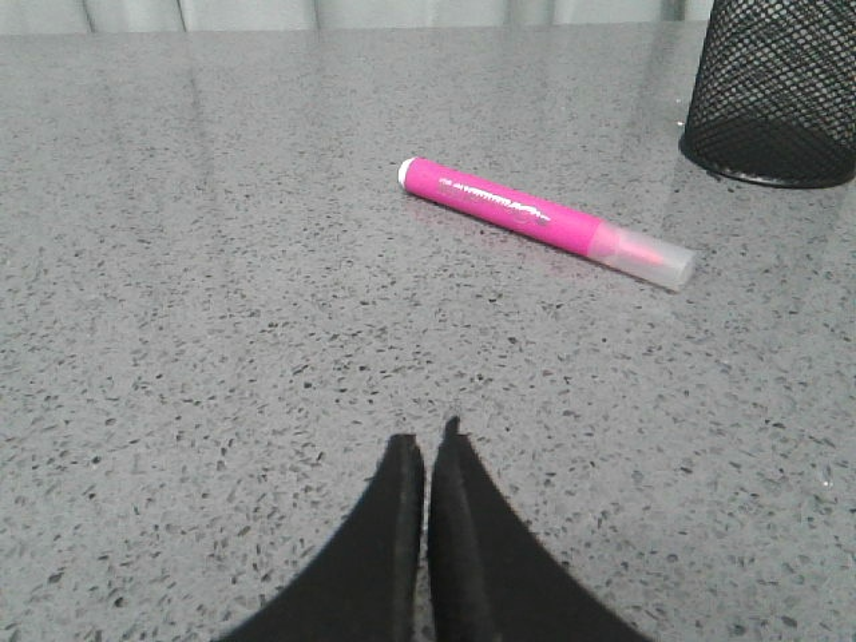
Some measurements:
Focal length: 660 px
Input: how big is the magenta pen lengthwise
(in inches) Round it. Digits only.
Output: 5
